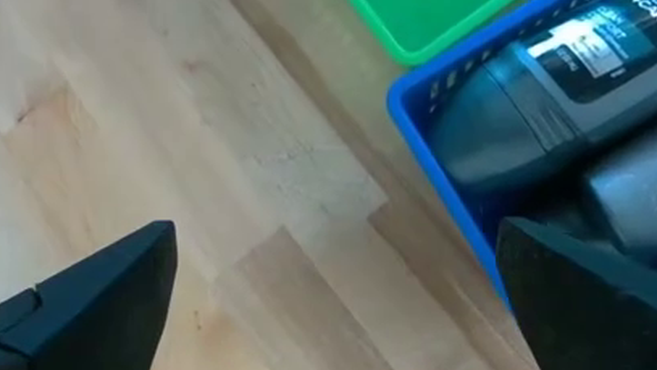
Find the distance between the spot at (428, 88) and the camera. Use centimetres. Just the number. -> 18.0
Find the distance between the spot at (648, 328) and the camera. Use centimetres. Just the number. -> 7.1
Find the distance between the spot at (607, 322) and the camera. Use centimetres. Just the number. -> 7.8
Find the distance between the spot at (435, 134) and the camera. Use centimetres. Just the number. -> 17.9
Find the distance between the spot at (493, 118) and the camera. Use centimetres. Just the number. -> 16.5
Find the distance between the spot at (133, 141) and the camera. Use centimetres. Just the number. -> 24.4
